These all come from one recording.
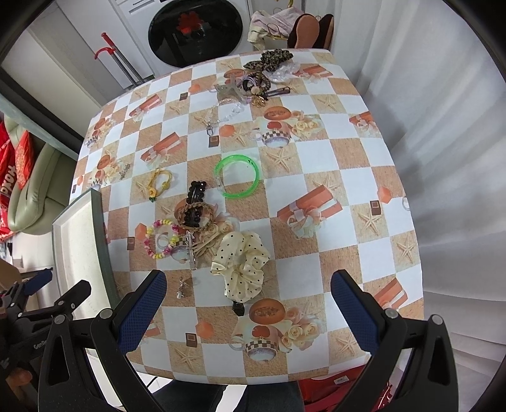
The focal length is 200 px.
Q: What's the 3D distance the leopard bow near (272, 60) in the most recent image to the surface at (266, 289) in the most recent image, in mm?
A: approx. 456mm
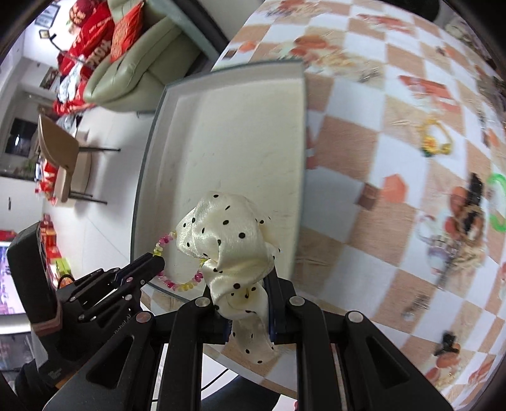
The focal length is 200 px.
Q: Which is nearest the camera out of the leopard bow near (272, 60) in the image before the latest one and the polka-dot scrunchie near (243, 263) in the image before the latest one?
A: the polka-dot scrunchie
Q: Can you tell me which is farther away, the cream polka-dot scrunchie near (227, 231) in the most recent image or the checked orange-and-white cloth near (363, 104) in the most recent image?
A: the checked orange-and-white cloth
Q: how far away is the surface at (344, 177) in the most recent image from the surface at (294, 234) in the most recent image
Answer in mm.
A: approx. 78mm
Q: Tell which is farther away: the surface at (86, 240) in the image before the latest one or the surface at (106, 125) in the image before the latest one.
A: the surface at (106, 125) in the image before the latest one
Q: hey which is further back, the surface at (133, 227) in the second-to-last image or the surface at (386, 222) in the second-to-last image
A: the surface at (133, 227) in the second-to-last image
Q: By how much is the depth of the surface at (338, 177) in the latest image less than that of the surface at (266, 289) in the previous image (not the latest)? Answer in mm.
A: 91mm
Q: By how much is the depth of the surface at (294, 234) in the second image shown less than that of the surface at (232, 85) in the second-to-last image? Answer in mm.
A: 145mm
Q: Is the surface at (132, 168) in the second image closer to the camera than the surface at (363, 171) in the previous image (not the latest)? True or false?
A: false
